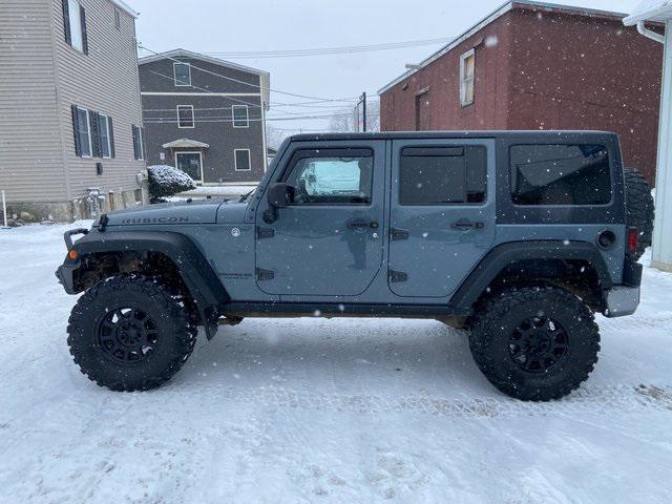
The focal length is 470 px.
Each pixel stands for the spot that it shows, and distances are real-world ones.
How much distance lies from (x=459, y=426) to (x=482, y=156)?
182 centimetres

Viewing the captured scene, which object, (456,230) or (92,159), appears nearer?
(456,230)

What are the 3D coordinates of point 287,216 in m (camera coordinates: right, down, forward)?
(-0.35, -0.25, 3.33)

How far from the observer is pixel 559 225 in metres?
3.23

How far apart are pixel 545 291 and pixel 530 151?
3.21 feet

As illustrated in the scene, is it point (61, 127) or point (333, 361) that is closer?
point (333, 361)

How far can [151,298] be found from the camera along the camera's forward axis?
10.8ft

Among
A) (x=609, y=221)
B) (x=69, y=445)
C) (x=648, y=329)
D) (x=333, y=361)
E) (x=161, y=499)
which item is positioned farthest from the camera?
(x=648, y=329)

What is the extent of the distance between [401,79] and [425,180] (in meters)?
19.4

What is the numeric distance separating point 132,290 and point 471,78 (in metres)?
14.0

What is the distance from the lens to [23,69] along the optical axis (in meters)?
12.3

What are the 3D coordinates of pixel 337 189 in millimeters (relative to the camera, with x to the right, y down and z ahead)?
(11, -452, 3375)

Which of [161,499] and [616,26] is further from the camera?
[616,26]

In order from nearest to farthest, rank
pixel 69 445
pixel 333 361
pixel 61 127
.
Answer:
pixel 69 445 → pixel 333 361 → pixel 61 127

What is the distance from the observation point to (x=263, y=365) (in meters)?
3.82

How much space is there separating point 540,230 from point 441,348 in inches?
60.1

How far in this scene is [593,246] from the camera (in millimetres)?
3193

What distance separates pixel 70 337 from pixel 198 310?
3.07 ft

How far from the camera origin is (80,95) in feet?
45.5

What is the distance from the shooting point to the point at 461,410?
312 centimetres

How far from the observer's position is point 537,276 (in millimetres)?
3396

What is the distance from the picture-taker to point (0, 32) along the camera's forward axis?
12.2 m

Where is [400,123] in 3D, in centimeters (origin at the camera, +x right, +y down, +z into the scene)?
(303, -604, 2192)
